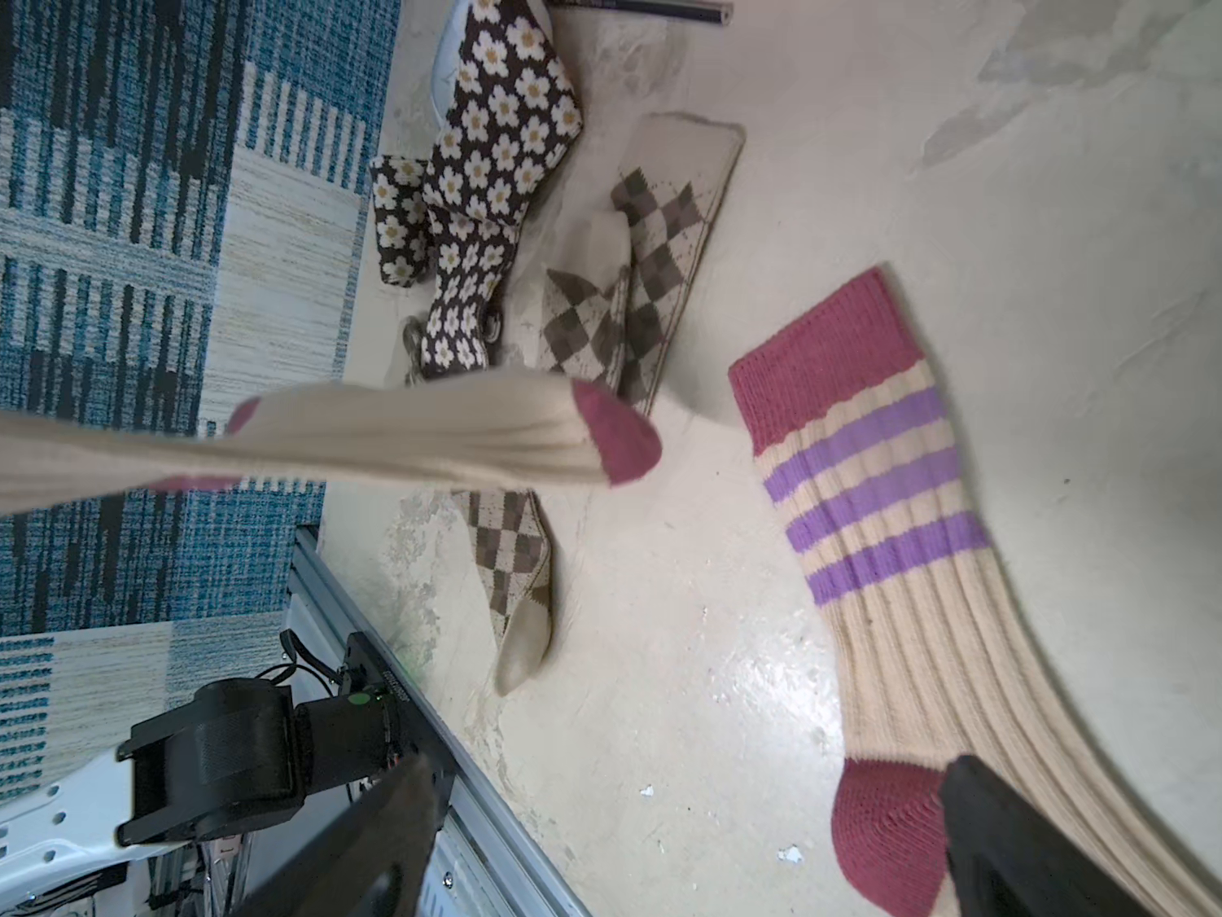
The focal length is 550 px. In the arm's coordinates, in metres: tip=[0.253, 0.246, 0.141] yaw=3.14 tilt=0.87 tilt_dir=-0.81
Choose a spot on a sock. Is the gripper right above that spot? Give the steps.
Sock: pixel (943, 680)
Going straight down, the gripper lands at: (923, 678)
Offset right in the picture ≈ 0.006 m
Offset up in the picture ≈ 0.000 m
Picture right, in the arm's axes = (cos(yaw), sin(yaw)) = (cos(3.14), sin(3.14)) = (-1.000, 0.002)
Picture up, in the arm's axes = (-sin(yaw), cos(yaw)) = (-0.002, -1.000)
Move = offset right × picture right + offset up × picture up = 0.006 × (-1.000, 0.002) + 0.000 × (-0.002, -1.000) = (-0.006, 0.000) m
New position = tip + move = (0.253, 0.246) + (-0.006, 0.000) = (0.247, 0.246) m
Length of the move = √((-0.006)² + 0.000²) = 0.006 m
Lined up (within 0.02 m)? 0.006 < 0.02, so yes
